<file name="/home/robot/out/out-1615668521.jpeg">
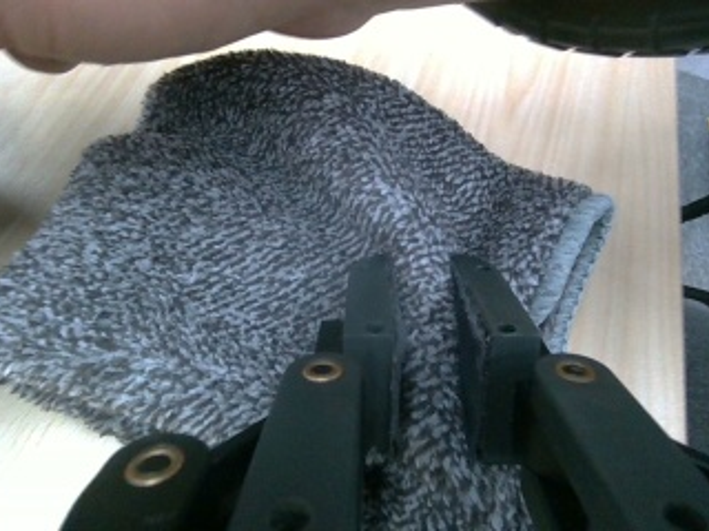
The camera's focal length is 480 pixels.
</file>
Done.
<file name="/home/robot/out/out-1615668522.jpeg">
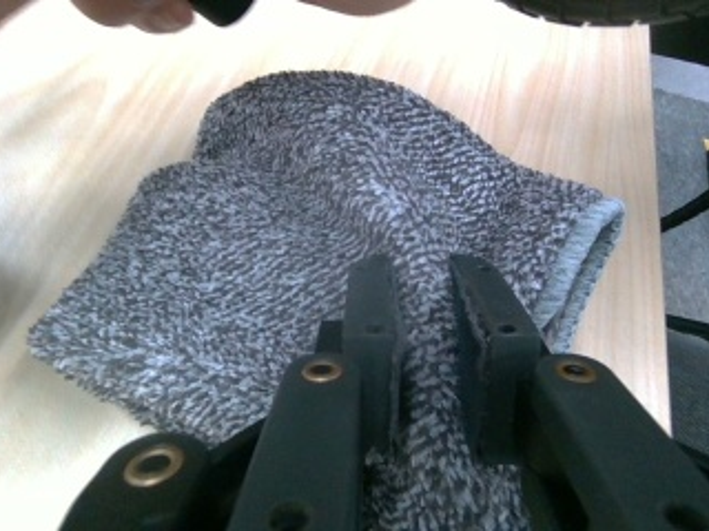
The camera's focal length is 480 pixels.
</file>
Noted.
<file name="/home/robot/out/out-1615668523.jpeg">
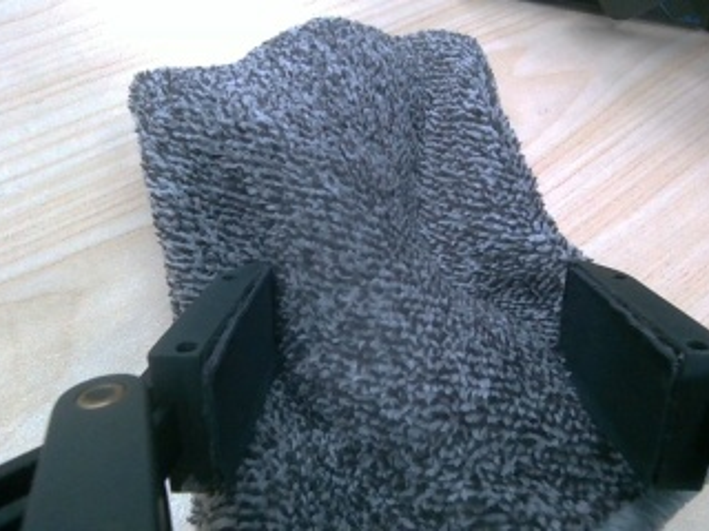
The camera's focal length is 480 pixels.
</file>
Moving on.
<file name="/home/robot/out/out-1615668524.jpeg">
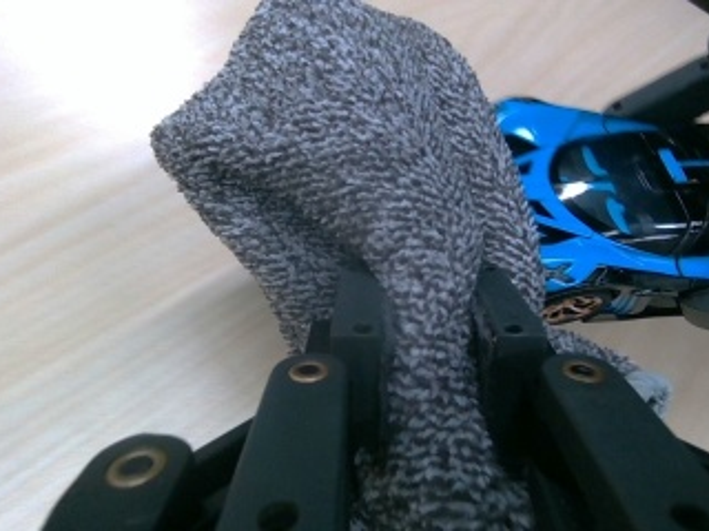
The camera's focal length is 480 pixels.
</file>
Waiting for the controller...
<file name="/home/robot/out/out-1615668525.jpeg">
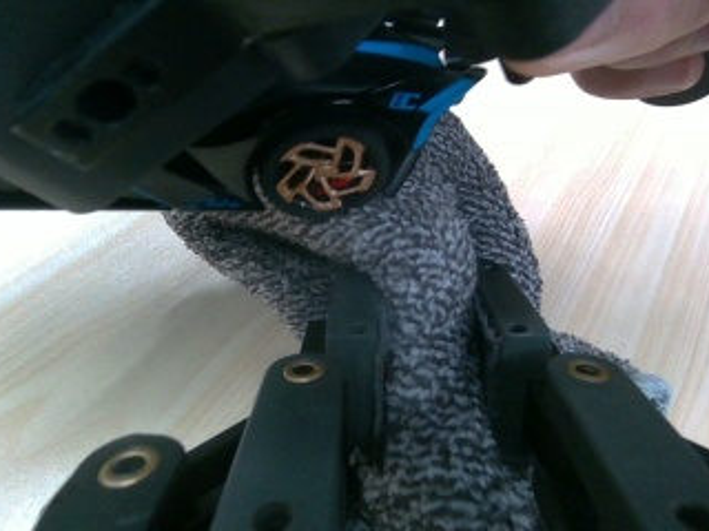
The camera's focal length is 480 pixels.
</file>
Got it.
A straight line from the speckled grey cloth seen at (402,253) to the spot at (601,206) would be 7 inches long.
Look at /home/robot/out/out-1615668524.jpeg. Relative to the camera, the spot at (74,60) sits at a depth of 9 inches.
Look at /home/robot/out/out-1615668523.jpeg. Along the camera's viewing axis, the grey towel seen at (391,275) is 4 inches out.
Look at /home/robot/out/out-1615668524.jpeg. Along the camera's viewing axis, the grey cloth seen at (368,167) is 4 inches out.
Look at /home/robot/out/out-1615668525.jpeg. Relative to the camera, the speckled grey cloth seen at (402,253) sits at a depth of 3 inches.
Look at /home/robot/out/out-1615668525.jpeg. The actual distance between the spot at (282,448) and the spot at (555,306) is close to 7 inches.
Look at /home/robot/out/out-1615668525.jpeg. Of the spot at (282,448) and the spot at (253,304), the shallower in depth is the spot at (282,448).
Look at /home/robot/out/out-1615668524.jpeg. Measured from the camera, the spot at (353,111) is 4 inches away.
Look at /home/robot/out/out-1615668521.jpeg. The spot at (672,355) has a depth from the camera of 6 inches.
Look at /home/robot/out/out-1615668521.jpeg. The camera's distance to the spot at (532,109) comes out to 7 inches.
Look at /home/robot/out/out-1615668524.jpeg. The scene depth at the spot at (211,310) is 7 inches.
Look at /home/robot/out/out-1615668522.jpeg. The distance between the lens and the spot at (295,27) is 9 inches.
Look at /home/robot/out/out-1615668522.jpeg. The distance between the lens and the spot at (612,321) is 7 inches.
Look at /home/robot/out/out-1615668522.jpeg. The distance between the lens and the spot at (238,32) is 9 inches.
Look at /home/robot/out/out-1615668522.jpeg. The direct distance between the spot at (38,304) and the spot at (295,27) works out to 7 inches.
